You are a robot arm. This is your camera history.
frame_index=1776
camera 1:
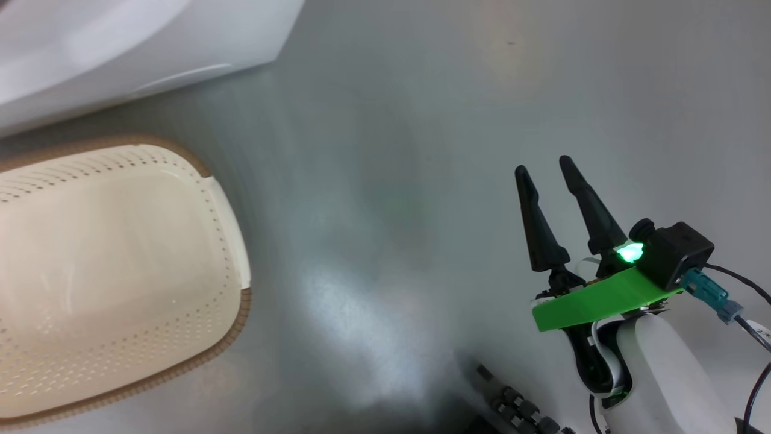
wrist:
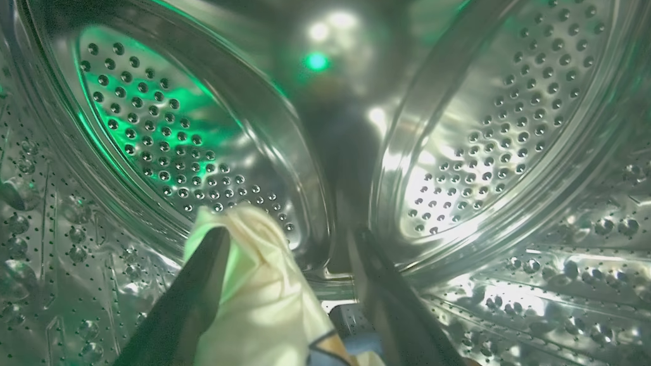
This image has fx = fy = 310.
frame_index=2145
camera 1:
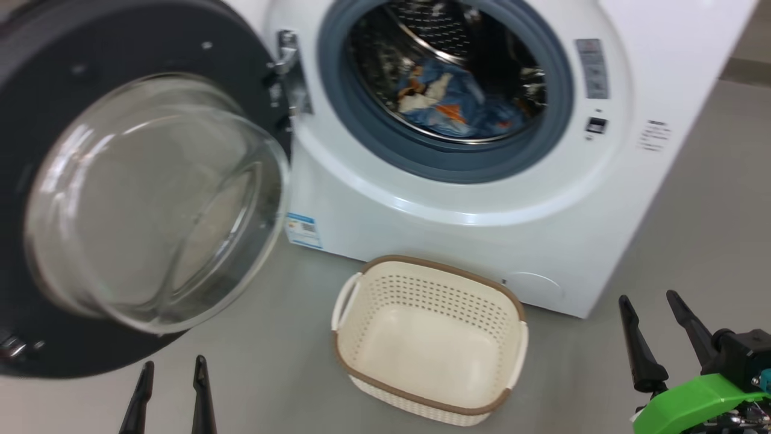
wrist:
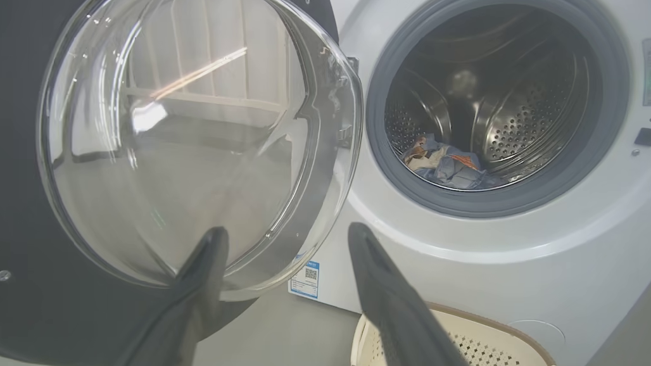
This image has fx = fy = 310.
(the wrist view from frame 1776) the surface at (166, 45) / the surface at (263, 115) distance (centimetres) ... 9.5
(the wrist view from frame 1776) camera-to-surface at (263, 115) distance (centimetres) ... 26.4
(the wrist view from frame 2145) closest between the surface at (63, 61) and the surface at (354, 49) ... surface at (63, 61)
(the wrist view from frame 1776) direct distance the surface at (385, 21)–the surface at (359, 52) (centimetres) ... 2.7
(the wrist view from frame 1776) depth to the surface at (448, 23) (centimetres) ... 24.2
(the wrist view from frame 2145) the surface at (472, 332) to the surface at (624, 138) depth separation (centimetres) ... 11.6
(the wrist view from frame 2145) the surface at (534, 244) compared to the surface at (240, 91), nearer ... surface at (240, 91)
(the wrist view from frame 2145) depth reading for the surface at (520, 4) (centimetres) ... 40.6
